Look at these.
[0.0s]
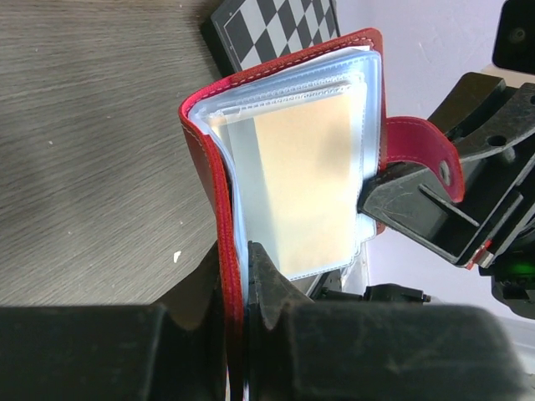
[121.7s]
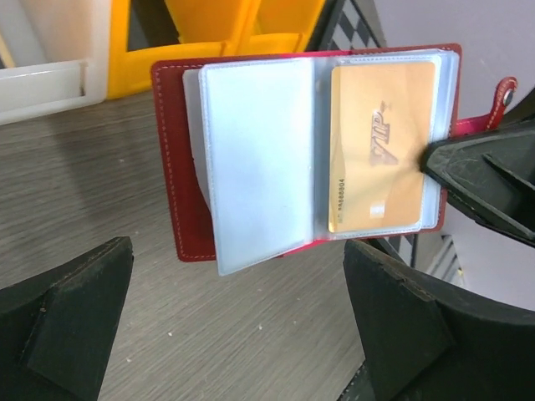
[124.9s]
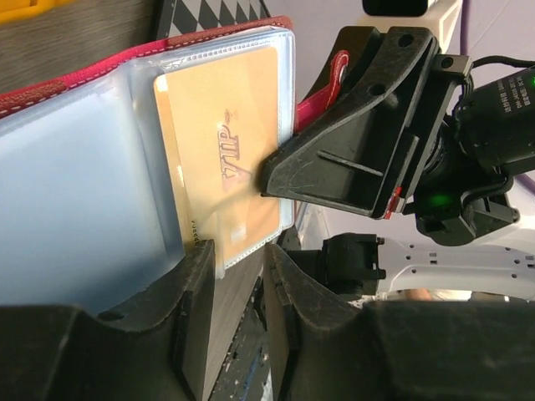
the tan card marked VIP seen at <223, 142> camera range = 13.2 cm.
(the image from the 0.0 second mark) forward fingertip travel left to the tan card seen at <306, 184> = 1.7 cm.
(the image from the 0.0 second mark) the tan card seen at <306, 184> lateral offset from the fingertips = Right 2.9 cm.
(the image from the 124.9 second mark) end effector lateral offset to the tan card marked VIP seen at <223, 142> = Left 0.4 cm.
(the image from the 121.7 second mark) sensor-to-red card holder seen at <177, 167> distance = 16.7 cm.
